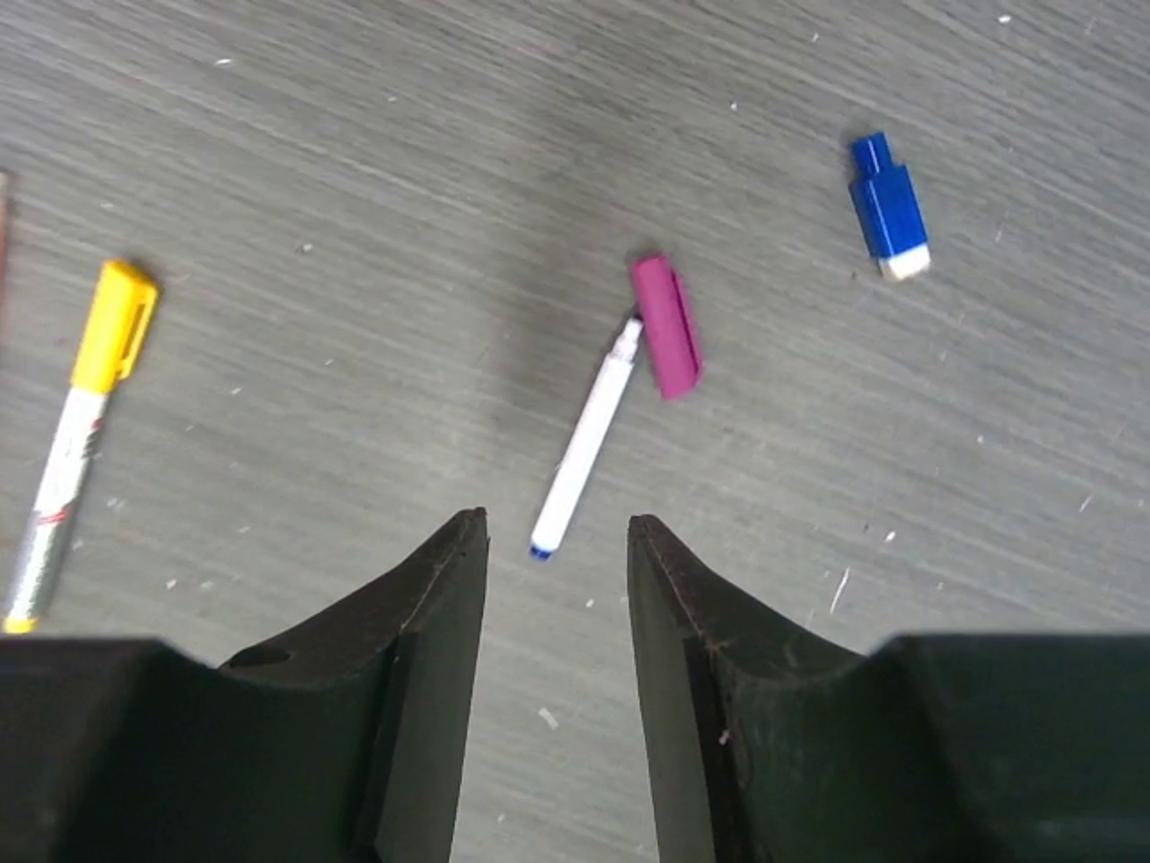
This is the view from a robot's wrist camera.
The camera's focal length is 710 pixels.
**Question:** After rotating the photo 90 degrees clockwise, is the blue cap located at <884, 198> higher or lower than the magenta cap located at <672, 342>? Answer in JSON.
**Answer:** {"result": "lower"}

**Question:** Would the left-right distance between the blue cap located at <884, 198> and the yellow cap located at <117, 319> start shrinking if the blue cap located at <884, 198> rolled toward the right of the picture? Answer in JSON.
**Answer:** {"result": "no"}

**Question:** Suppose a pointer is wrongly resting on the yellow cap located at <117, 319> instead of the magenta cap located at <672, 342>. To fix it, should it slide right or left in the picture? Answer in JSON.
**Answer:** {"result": "right"}

